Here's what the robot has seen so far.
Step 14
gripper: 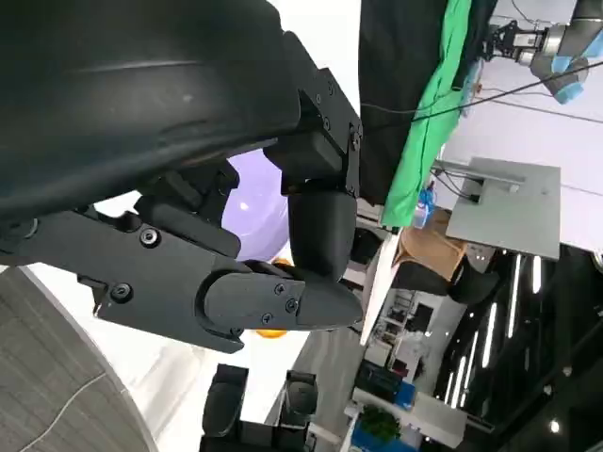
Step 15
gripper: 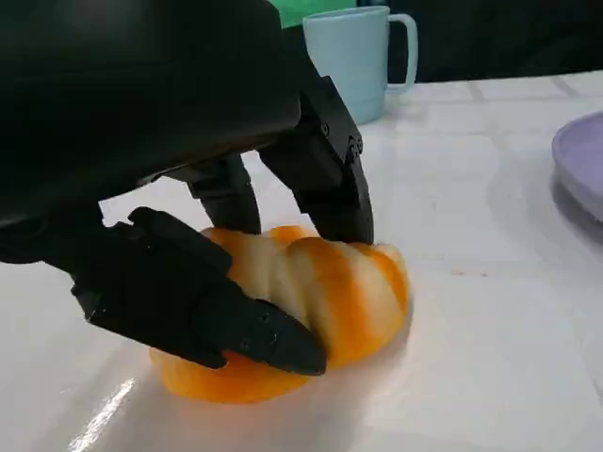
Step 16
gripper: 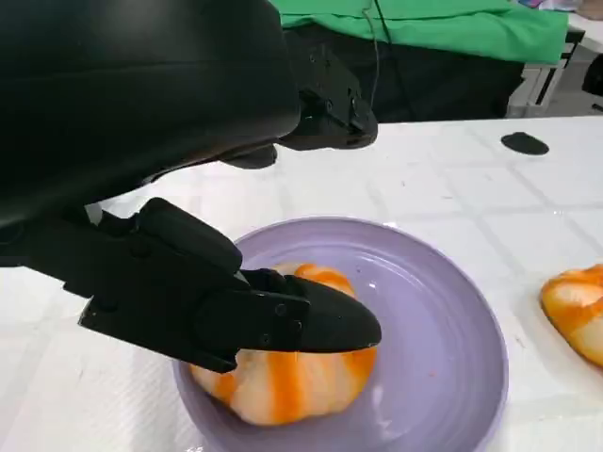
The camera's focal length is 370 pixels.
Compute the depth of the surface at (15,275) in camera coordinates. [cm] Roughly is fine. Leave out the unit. 28
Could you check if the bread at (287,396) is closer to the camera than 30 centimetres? Yes
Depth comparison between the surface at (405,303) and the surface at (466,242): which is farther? surface at (466,242)
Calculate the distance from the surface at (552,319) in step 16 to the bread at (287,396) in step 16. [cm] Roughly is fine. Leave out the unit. 21
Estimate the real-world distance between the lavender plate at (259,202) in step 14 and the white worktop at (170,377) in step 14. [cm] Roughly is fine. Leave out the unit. 20
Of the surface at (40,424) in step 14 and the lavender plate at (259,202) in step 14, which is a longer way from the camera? surface at (40,424) in step 14
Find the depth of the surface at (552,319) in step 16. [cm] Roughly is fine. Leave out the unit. 27
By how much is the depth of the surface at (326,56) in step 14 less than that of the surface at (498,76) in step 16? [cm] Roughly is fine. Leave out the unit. 20
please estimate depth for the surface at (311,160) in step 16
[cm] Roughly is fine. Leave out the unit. 44
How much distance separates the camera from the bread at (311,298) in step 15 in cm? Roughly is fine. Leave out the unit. 13
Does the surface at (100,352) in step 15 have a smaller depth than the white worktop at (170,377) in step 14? Yes
